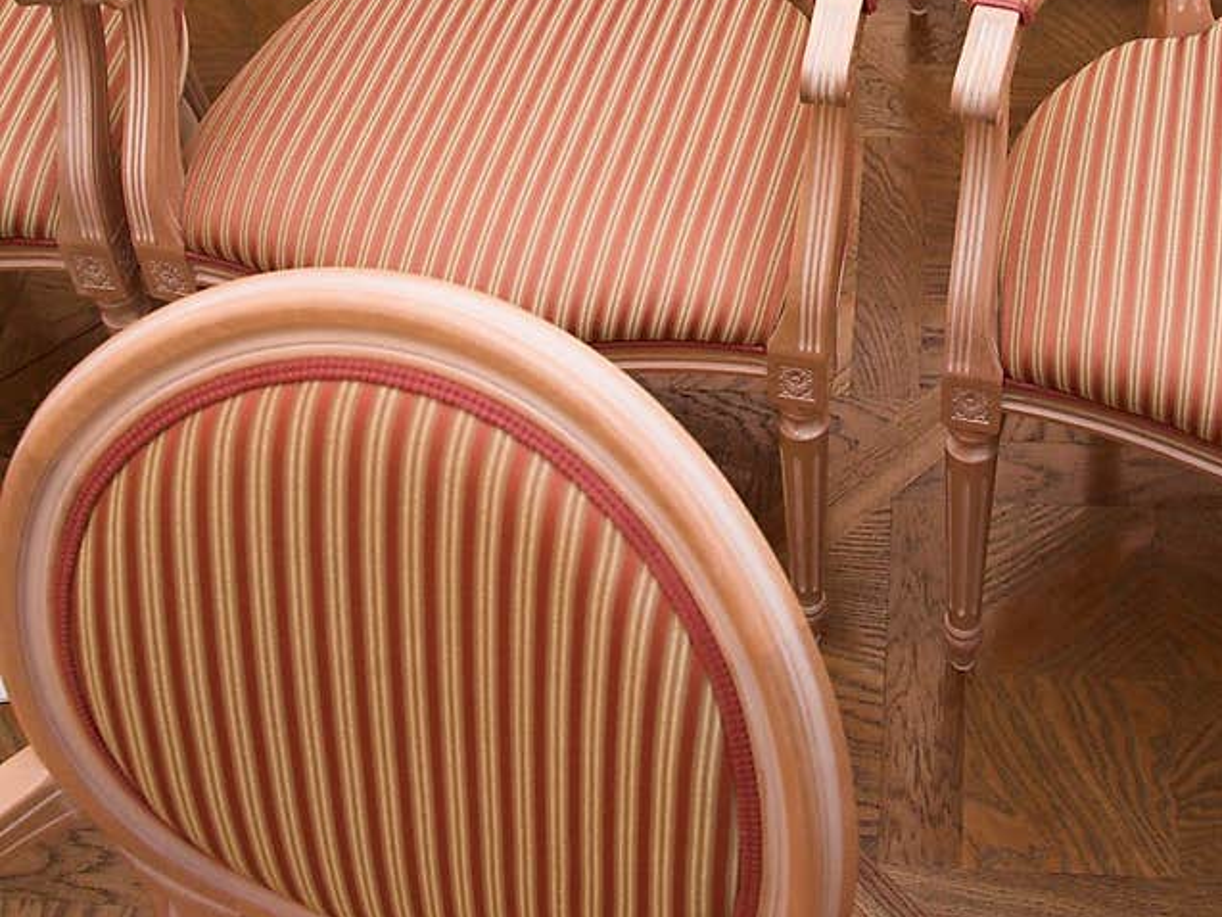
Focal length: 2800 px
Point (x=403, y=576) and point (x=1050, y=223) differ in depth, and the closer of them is point (x=403, y=576).
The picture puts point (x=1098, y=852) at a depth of 2.4 m.
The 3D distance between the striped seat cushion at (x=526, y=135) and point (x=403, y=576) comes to 0.8 m.
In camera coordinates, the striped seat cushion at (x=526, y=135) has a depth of 2.3 m.
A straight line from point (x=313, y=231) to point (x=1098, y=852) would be 0.9 m long.
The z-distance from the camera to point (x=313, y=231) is 2.3 m.
